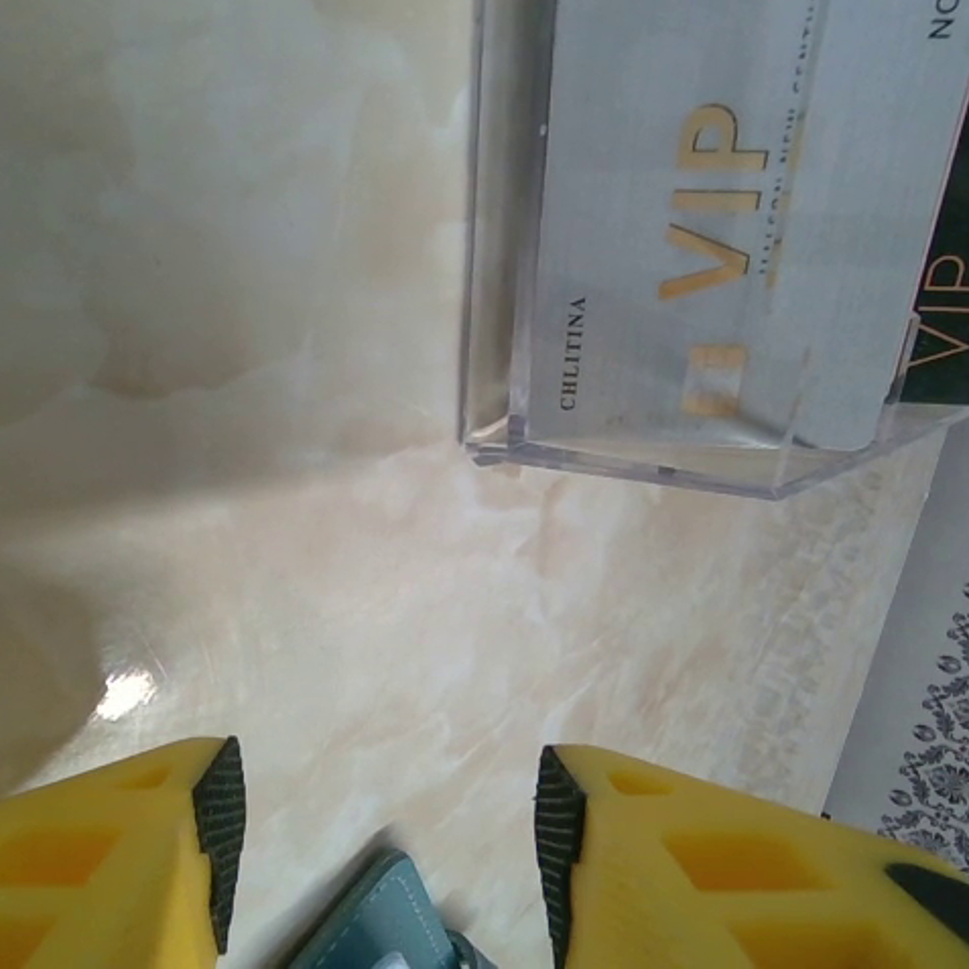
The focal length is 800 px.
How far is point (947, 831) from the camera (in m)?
0.607
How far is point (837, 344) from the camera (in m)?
0.119
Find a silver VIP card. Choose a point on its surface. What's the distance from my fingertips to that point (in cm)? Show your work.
Where the fingertips would meet: at (391, 779), depth ≈ 9.4 cm
Silver VIP card: at (748, 147), depth ≈ 11.0 cm
Ahead = object depth − fingertip depth = 11.0 − 9.4 = 1.6 cm
Right of the fingertips ≈ 5.0 cm
Down from the fingertips ≈ -8.2 cm
Total distance = √(ahead² + right² + down²) = √(1.6² + 5.0² + (-8.2)²) = 9.7 cm
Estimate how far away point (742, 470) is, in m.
0.127
